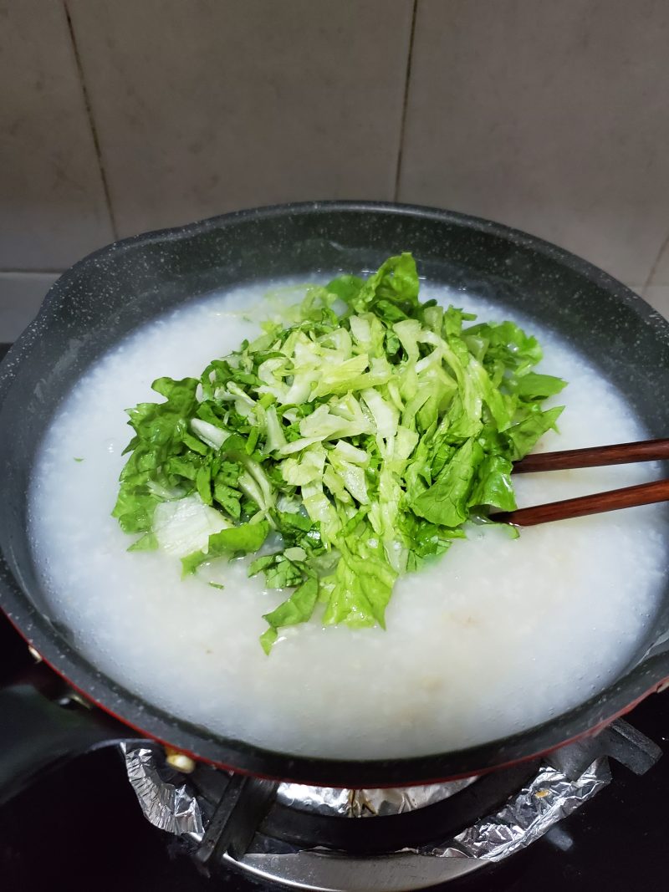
Along the camera's viewing axis, the chopped greens is 408 millimetres out.
To fit around the chopped greens, the fingers should spread 198 millimetres.
